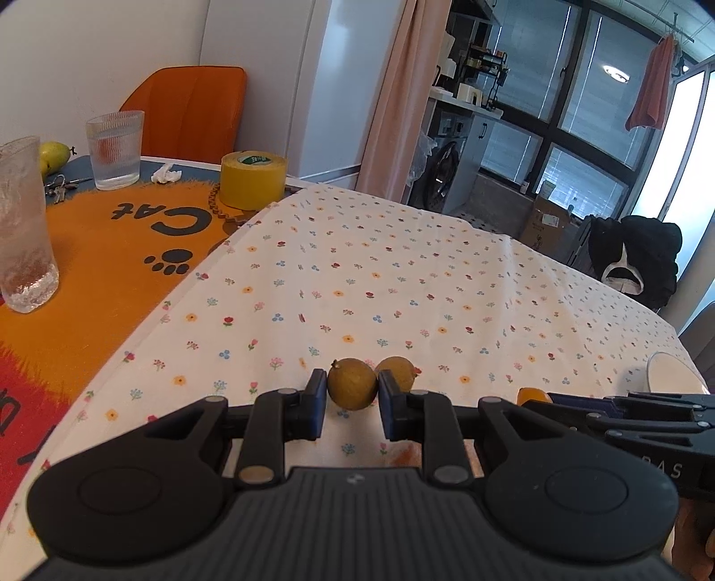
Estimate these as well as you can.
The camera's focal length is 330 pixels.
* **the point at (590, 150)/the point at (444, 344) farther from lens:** point at (590, 150)
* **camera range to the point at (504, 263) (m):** 0.36
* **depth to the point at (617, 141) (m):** 1.73
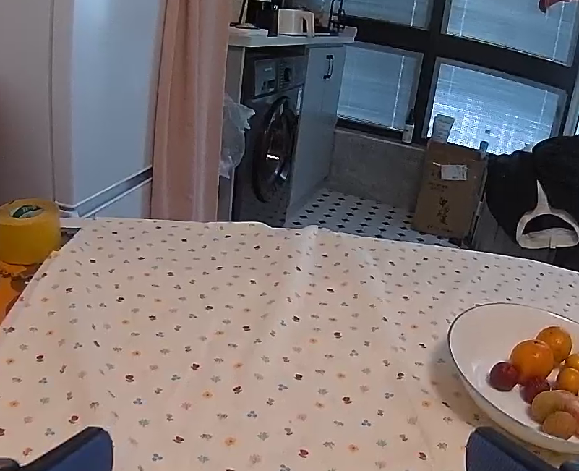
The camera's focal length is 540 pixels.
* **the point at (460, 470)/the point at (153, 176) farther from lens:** point at (153, 176)
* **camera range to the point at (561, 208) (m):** 1.27
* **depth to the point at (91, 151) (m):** 1.08
